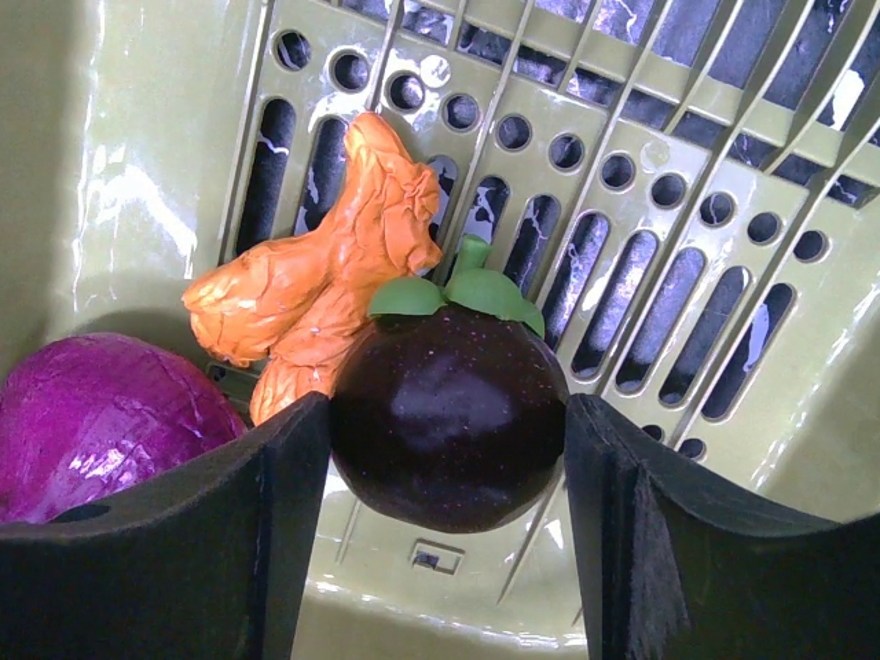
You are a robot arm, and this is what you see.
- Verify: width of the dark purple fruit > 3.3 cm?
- yes
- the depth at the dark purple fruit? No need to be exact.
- About 14 cm.
